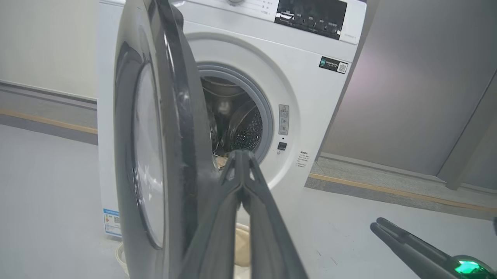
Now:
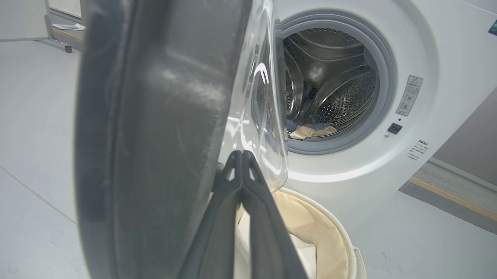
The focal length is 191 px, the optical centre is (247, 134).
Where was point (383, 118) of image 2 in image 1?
[271, 140]
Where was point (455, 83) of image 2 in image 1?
[309, 105]
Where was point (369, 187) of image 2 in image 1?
[279, 198]
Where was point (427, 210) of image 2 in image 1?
[345, 200]
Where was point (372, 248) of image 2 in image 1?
[307, 250]
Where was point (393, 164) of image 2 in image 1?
[290, 174]
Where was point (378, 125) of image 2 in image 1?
[270, 146]
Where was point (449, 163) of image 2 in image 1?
[351, 158]
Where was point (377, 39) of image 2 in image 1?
[248, 81]
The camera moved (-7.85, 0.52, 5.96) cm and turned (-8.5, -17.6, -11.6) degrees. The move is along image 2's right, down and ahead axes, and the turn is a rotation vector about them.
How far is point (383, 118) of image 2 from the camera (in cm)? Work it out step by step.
Match in image 1: (271, 140)
Lens distortion: small
Corrected for the turn = (271, 140) rotated by (8.5, 17.6, 11.6) degrees = (336, 122)
Parallax in x = 336 - 383 = -47 px
Pixels from centre = 336 - 247 = 89 px
Depth = (focal length * move right - pixels from centre * move ahead) / parallax = (191 * (-7.85) - 89 * 5.96) / (-47) = (-1499.35 - 530.44) / (-47) = -2029.79 / (-47) = 43.2 cm
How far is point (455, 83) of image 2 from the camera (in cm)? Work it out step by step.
Match in image 1: (309, 105)
Lens distortion: too large to triangulate
Estimated depth ≈ 33.5 cm
